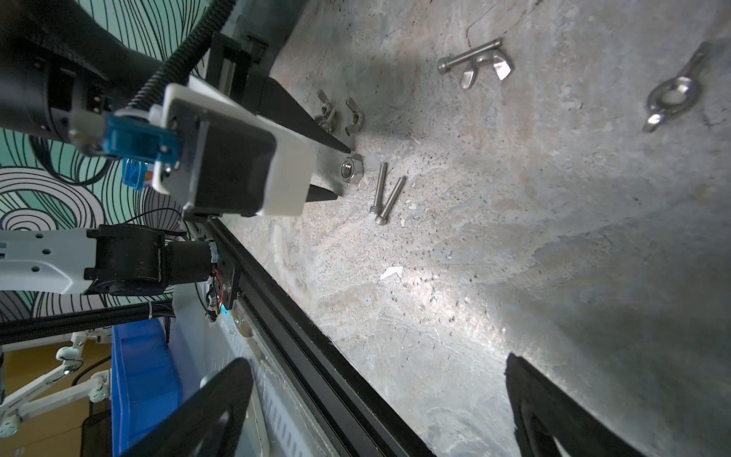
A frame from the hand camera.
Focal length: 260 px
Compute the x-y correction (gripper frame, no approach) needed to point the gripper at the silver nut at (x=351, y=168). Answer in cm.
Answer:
The in-plane displacement from the gripper axis to the silver nut at (x=351, y=168) amounts to 2 centimeters to the left and 3 centimeters up.
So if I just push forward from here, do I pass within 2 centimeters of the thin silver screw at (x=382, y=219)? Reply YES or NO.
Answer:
YES.
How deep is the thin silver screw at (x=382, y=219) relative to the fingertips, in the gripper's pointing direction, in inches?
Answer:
About 4 inches along the axis.
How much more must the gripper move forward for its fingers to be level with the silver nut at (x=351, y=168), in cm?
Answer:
It's 15 centimeters.
